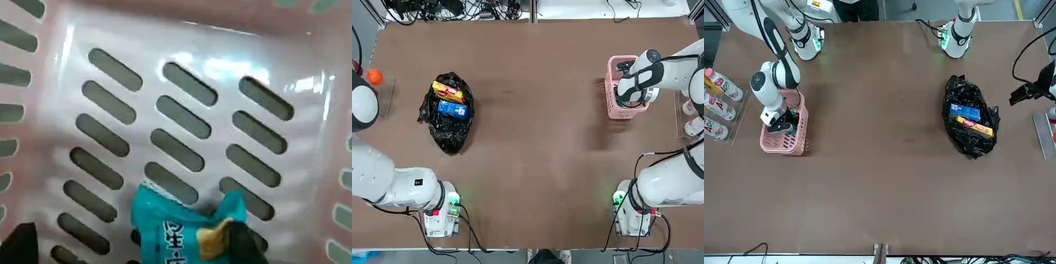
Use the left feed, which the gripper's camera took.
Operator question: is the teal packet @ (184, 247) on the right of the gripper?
yes
